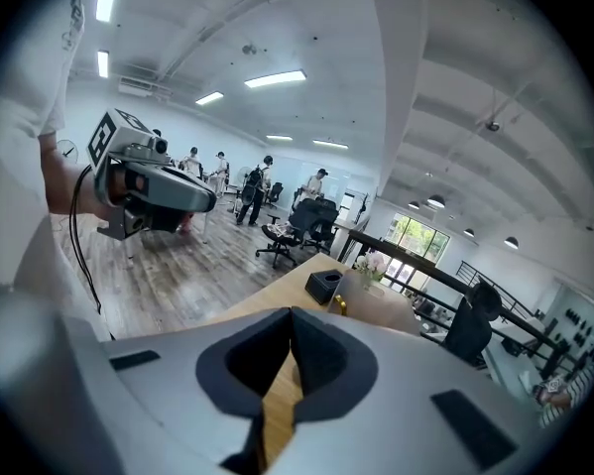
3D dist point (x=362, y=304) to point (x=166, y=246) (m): 2.37
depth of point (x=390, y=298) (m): 0.48
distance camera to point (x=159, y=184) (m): 0.11
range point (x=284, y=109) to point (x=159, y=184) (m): 5.47
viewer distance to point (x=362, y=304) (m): 0.52
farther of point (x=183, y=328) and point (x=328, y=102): point (x=328, y=102)
